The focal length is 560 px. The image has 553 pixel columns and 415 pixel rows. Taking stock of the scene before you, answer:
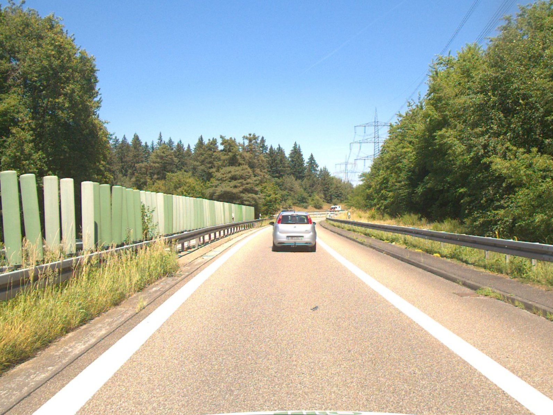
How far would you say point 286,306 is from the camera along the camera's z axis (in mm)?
8911

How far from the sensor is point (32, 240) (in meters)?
7.90

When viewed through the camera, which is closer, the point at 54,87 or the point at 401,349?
the point at 401,349

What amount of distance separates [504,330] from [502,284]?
3.78 metres

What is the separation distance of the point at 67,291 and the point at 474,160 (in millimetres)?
22145

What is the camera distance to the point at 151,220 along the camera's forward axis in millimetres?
14623

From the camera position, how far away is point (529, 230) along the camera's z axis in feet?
61.3

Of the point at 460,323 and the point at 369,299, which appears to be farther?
the point at 369,299

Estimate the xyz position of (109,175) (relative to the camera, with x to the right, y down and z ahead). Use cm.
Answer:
(-1341, -242, 4501)

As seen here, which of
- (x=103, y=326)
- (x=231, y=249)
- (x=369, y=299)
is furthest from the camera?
(x=231, y=249)

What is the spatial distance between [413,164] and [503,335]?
1646 inches

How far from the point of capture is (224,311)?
8.39 metres

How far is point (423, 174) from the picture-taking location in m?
50.0

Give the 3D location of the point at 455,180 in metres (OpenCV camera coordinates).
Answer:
(12.04, -1.72, 37.37)

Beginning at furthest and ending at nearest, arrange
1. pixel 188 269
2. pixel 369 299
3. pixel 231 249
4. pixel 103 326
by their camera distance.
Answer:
pixel 231 249
pixel 188 269
pixel 369 299
pixel 103 326

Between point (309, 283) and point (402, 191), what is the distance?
3749 centimetres

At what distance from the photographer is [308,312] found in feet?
27.5

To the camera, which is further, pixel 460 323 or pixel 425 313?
pixel 425 313

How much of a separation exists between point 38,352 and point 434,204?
43.0 metres

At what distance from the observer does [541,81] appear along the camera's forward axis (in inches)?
769

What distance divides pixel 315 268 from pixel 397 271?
2157 mm

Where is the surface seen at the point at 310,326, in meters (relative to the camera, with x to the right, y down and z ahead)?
(0.45, 1.51, 7.44)

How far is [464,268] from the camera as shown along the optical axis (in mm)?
13657
